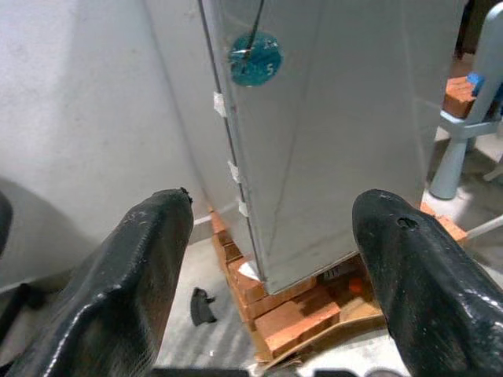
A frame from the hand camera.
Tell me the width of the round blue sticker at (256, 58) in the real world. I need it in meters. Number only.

0.07

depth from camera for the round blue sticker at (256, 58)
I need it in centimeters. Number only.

40

